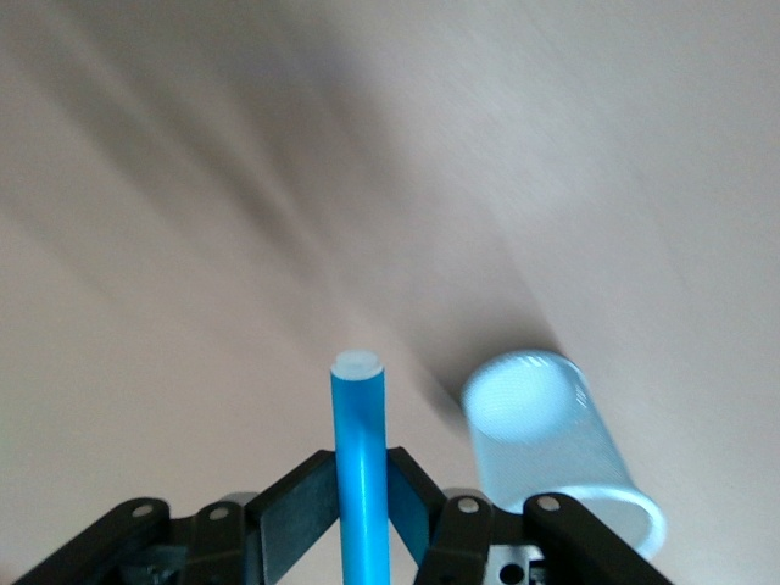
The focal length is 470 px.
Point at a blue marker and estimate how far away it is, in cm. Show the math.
Pixel: (358, 371)
Opposite edges: (336, 468), (385, 466)
Apparent size = √((385 - 336)² + (468 - 466)²) = 49 px
Real size ≈ 1.4 cm
Depth = focal length × real size / apparent size = 470 × 1.4 / 49 = 13.4 cm
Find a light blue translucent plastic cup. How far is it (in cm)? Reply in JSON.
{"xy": [540, 435], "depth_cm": 25.5}
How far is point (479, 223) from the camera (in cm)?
24.4
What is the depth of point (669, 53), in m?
0.201
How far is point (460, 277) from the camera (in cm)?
26.1
